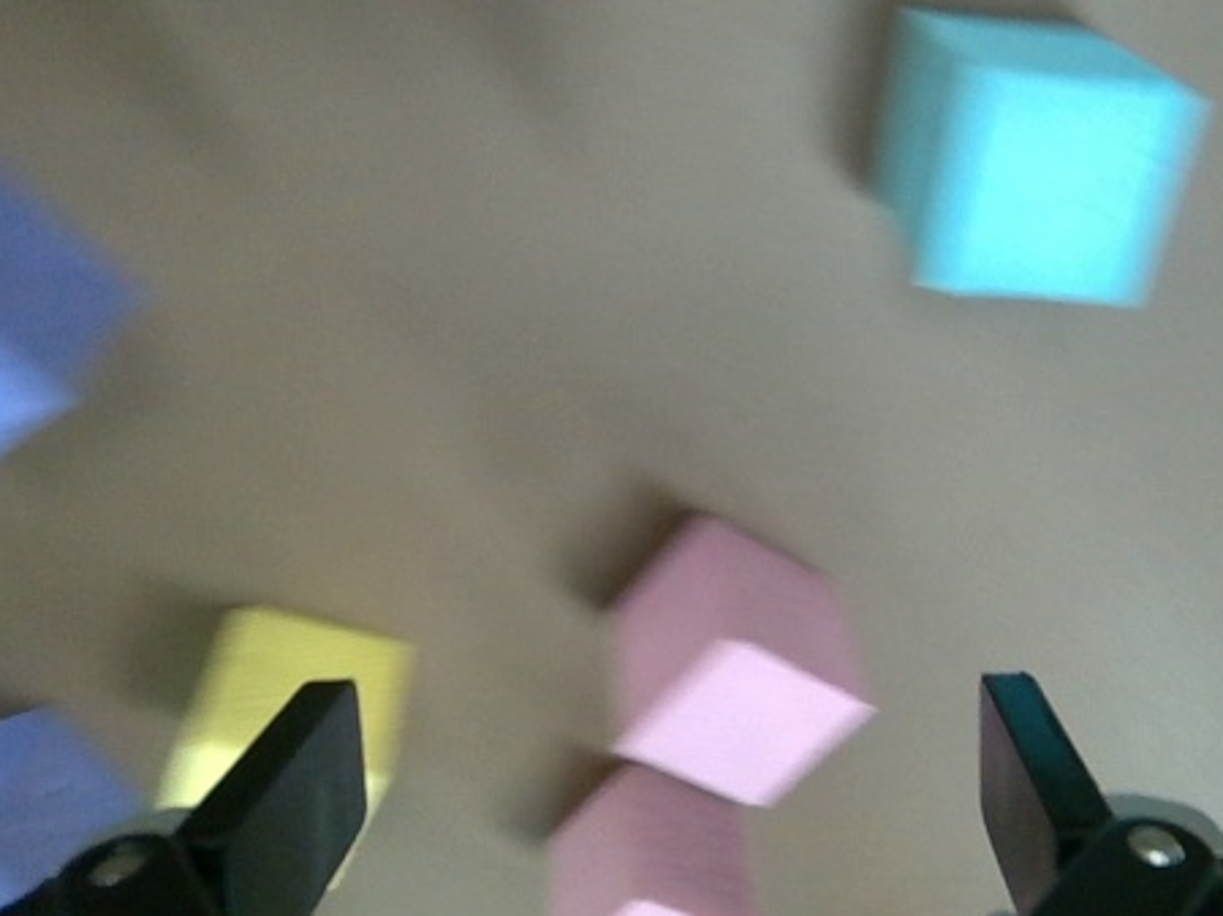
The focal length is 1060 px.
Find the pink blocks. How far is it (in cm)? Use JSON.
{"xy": [735, 661], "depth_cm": 33.0}
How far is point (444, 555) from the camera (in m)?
0.37
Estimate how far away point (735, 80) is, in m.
0.30
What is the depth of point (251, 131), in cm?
28.8
